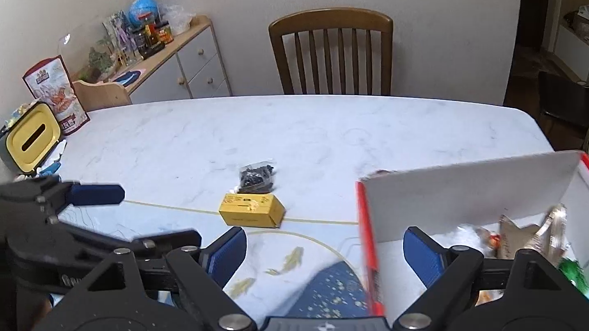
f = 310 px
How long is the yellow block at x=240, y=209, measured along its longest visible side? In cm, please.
8.5 centimeters.
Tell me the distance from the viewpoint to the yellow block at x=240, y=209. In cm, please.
36.6 centimeters.
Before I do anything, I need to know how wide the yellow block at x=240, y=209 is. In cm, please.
4.1 centimeters.
